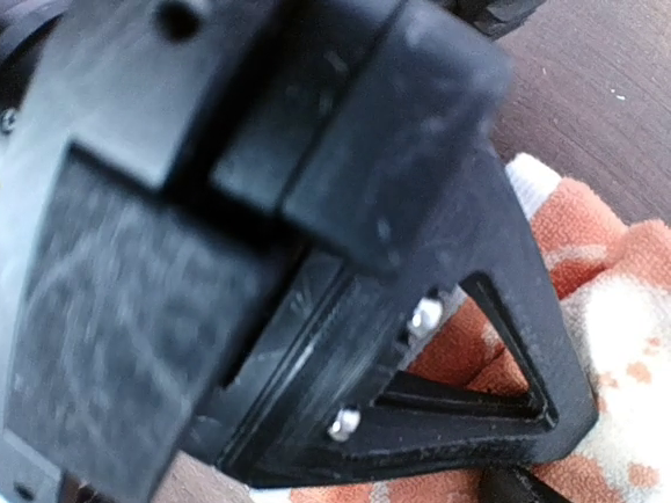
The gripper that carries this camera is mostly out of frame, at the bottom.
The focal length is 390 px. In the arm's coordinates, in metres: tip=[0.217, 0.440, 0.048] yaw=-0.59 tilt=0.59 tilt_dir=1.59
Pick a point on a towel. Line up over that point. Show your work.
Towel: pixel (607, 265)
Spot straight below the gripper: (349, 443)
Gap right in the image ≈ 0.074 m
Gap up in the image ≈ 0.055 m
Image right, in the arm's axes = (cos(yaw), sin(yaw)) = (cos(-0.59), sin(-0.59)) = (0.831, -0.556)
Image up, in the arm's axes = (-sin(yaw), cos(yaw)) = (0.556, 0.831)
Move = gap right × image right + gap up × image up = 0.074 × (0.831, -0.556) + 0.055 × (0.556, 0.831) = (0.092, 0.005) m
Target = tip + move = (0.217, 0.440) + (0.092, 0.005) = (0.309, 0.445) m
Length of the move = √(0.092² + 0.005²) = 0.092 m
Lined up already (within 0.02 m)? 0.092 ≥ 0.02, so no
